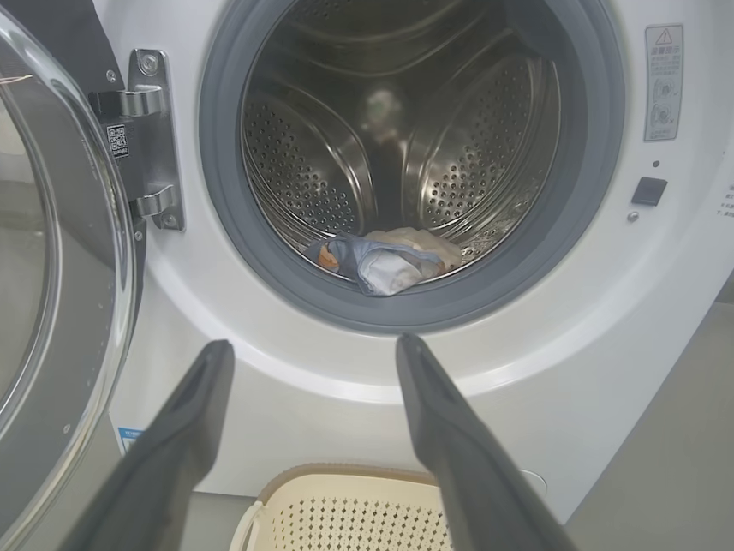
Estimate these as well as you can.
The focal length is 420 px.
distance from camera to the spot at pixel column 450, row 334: 440mm.
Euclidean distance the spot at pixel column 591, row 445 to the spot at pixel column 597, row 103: 366mm.
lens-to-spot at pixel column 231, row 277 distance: 419mm.
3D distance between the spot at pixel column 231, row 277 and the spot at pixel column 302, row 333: 98mm.
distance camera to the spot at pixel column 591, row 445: 481mm.
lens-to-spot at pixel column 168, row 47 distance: 322mm.
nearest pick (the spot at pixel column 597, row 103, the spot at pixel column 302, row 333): The spot at pixel column 597, row 103.
